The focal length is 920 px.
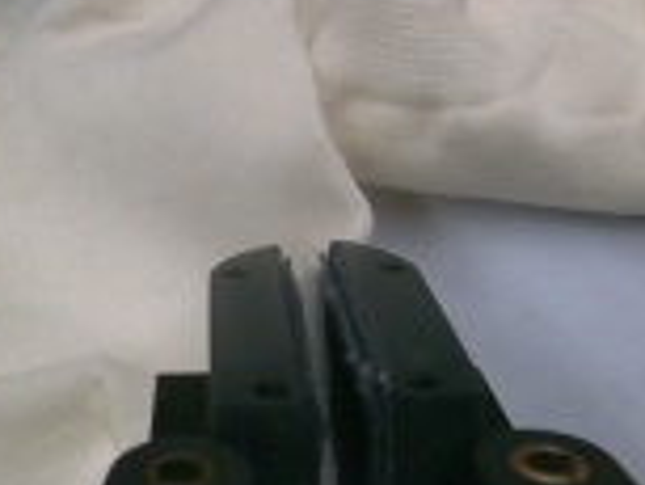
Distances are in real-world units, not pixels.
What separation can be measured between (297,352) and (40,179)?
5.5cm

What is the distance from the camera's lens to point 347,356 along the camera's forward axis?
0.270 feet

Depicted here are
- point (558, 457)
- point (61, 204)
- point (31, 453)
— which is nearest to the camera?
point (558, 457)

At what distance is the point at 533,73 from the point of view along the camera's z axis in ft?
0.40

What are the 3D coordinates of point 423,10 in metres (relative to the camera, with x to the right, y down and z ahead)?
(0.012, -0.028, 0.113)

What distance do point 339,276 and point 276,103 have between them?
2.5cm

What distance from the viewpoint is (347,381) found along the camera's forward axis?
82 mm

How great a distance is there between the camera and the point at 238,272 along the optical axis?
0.308 feet

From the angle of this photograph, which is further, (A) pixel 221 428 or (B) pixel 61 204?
(B) pixel 61 204

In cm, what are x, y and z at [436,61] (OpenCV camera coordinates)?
(1.4, -2.3, 11.8)

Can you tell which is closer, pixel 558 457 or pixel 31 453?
pixel 558 457

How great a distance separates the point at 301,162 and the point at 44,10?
55 mm

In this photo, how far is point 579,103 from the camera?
0.12 meters

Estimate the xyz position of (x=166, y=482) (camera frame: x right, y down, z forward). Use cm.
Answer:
(-1.1, 1.7, 6.5)

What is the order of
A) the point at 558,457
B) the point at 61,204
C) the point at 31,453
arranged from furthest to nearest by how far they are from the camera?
the point at 61,204 → the point at 31,453 → the point at 558,457

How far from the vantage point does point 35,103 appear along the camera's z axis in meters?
0.12

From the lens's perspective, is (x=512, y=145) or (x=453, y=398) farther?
(x=512, y=145)

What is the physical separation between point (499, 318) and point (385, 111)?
0.03 metres

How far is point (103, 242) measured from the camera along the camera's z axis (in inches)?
4.39

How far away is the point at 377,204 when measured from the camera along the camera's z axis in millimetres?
130

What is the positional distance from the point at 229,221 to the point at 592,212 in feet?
0.17

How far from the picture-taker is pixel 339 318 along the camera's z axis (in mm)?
85

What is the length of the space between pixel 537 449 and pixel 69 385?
0.170ft
